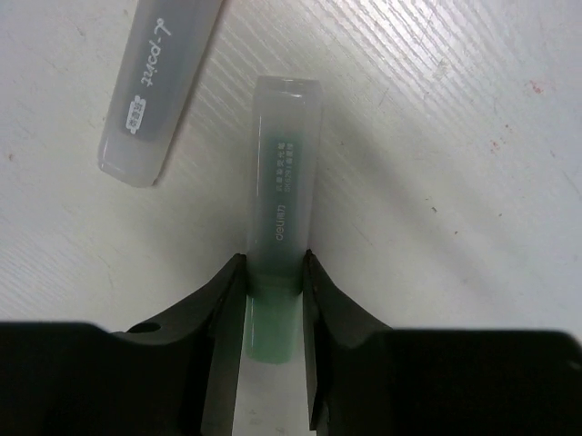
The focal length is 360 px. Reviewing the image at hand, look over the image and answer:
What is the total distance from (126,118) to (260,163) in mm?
50

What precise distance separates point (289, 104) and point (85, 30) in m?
0.078

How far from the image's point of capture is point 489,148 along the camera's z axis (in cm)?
12.7

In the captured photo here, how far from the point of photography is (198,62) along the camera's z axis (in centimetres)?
12.1

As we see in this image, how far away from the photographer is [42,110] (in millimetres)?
137

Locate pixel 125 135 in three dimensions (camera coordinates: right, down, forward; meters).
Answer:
(-0.060, -0.032, 0.128)

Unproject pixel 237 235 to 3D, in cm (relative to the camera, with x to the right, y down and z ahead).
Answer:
(-2.3, 0.5, 15.1)

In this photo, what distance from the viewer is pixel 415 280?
0.152 meters

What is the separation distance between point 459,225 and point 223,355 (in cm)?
10.3

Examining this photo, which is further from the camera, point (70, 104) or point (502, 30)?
point (70, 104)

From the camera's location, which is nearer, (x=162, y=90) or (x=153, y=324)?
(x=153, y=324)

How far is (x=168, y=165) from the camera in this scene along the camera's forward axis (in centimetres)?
14.1

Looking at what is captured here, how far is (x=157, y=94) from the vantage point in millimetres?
121

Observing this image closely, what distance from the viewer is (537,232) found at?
13.8 centimetres

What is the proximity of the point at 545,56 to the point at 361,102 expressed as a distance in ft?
0.196

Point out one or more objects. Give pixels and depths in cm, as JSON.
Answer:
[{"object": "mint green marker", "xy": [284, 182], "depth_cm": 12.7}]

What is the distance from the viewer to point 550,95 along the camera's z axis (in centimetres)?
11.9
